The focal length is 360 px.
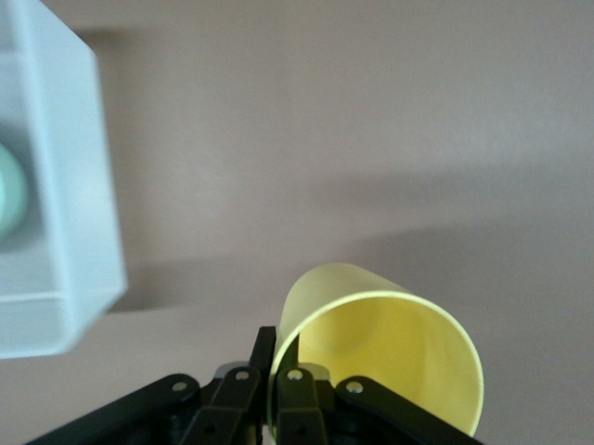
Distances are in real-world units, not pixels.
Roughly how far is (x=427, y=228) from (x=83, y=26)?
0.34 metres

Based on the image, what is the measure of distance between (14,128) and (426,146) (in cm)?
36.1

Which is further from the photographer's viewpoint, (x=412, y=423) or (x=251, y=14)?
(x=251, y=14)

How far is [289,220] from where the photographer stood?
0.33 m

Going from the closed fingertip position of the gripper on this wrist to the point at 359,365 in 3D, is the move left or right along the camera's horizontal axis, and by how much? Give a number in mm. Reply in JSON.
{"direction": "right", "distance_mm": 44}

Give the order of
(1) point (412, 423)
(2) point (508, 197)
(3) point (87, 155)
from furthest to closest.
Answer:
1. (2) point (508, 197)
2. (3) point (87, 155)
3. (1) point (412, 423)

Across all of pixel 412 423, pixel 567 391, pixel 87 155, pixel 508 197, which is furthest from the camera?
pixel 567 391

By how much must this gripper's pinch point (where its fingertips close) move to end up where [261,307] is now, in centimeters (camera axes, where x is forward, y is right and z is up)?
(17.0, -2.6, -1.3)

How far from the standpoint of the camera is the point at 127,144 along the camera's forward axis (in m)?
0.31

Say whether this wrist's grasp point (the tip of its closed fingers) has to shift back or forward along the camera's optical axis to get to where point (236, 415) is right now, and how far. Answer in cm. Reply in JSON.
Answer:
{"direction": "back", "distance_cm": 7.3}

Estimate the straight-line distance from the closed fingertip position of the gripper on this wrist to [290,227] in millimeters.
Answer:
173

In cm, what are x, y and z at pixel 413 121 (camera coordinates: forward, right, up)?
(31.8, 10.1, 9.3)

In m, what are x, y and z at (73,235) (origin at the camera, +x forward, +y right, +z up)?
(0.241, -0.153, -0.006)

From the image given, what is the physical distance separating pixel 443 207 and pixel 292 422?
11.08 inches

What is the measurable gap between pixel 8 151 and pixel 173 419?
1.037ft

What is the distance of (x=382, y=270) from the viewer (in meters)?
0.33

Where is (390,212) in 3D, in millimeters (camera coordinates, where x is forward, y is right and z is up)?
(327, 82, 12)

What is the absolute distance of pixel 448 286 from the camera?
0.34 metres

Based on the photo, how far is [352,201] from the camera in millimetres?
325

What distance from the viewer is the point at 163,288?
0.33 metres

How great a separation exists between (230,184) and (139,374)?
200 millimetres

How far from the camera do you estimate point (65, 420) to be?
34.2 cm

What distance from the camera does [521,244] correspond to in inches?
13.14

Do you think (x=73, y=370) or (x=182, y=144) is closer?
(x=182, y=144)

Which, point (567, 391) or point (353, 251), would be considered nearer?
point (353, 251)

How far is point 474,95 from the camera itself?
0.32 m

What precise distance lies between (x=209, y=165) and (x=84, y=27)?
0.15 meters
